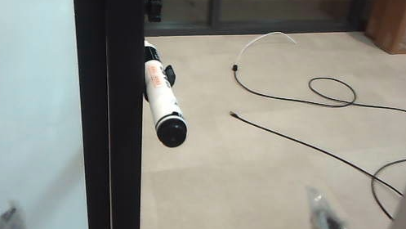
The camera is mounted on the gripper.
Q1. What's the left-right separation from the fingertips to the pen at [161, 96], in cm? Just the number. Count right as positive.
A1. -1.5

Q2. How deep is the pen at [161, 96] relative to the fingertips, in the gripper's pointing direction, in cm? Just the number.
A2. 10.4

